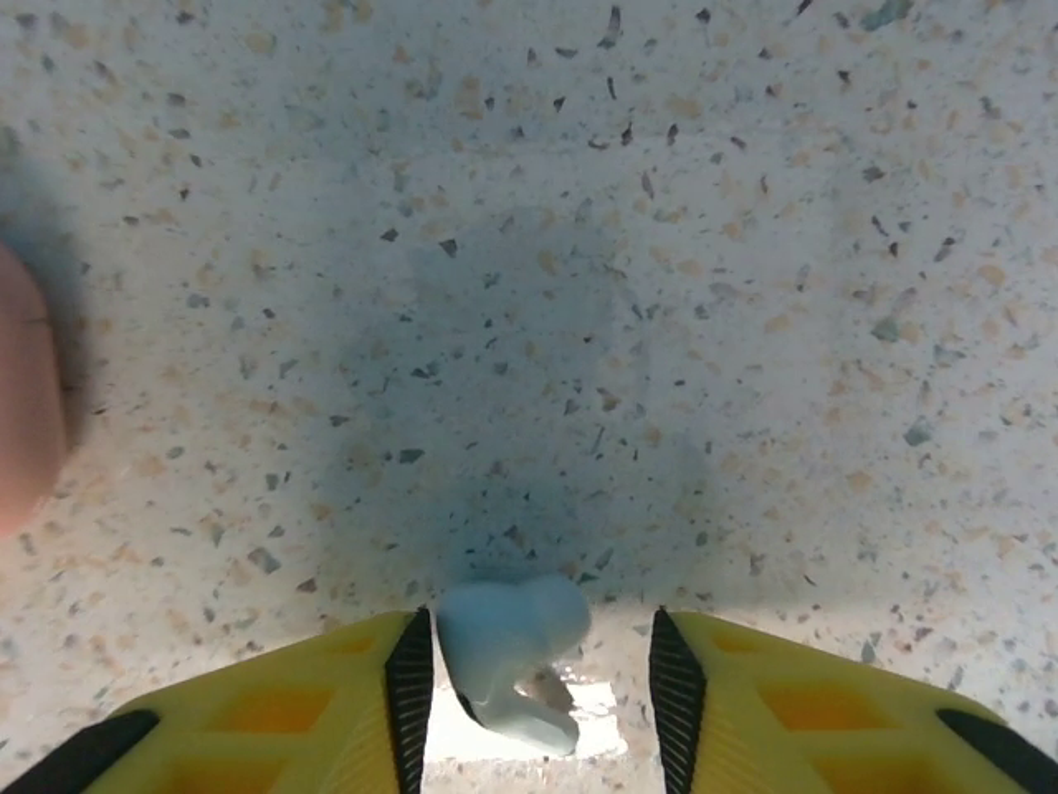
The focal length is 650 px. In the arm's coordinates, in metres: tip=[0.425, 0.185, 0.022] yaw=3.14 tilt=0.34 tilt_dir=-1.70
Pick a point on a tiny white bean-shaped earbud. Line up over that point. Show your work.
Tiny white bean-shaped earbud: pixel (505, 650)
Going straight down, the gripper lands at: (540, 644)
Error right in the picture ≈ -0.005 m
Error up in the picture ≈ 0.002 m
Picture right, in the arm's axes = (cos(yaw), sin(yaw)) = (cos(3.14), sin(3.14)) = (-1.000, 0.002)
Picture up, in the arm's axes = (-sin(yaw), cos(yaw)) = (-0.002, -1.000)
Move = error right * picture right + error up * picture up = -0.005 * (-1.000, 0.002) + 0.002 * (-0.002, -1.000) = (0.005, -0.002) m
New position = tip + move = (0.425, 0.185) + (0.005, -0.002) = (0.430, 0.183) m
Length of the move = sqrt(0.005^2 + (-0.002)^2) = 0.005 m
Lined up already (within 0.02 m)? 0.005 < 0.02, so yes
